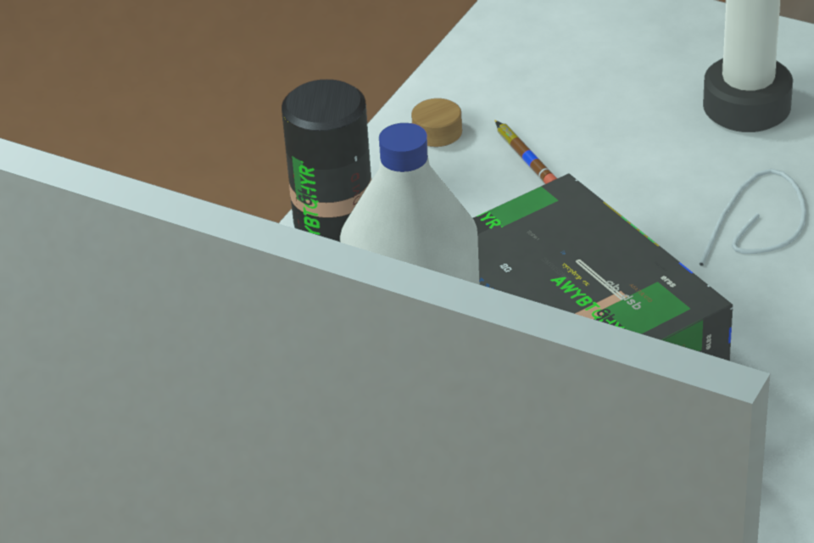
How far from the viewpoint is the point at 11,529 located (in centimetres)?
125.1

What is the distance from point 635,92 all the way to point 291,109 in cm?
35.3

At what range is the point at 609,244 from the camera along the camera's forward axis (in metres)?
1.670

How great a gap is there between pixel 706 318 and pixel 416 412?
2.035 ft

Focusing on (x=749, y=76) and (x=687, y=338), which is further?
(x=749, y=76)

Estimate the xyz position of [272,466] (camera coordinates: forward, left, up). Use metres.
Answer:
(1.098, 0.066, -0.095)

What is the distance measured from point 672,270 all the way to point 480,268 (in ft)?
0.462

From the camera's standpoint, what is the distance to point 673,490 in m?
0.969

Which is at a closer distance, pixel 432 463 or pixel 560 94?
pixel 432 463

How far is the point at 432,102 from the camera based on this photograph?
191.2cm

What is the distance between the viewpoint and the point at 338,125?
1.728m

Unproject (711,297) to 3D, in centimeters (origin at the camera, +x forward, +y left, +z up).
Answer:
(161.9, -21.9, -1.9)

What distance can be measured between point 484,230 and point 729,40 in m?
0.314

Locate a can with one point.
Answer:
(326,153)

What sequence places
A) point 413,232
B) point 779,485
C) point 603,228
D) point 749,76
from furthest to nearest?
point 749,76 → point 603,228 → point 779,485 → point 413,232

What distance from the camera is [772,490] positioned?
5.163ft

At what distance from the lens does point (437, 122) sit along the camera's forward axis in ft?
6.198

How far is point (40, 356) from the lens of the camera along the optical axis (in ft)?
3.732
